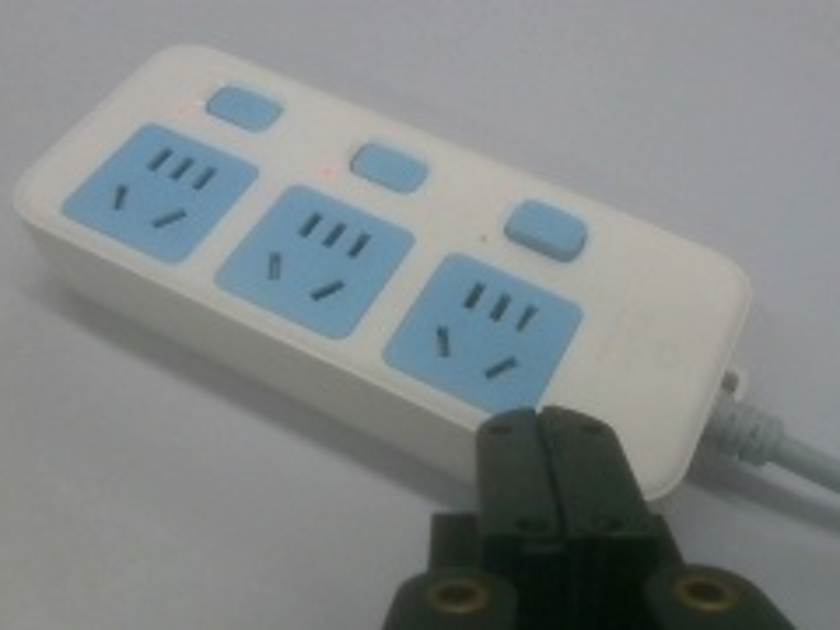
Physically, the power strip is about 16.5 cm in length.
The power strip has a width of 7.3 cm.
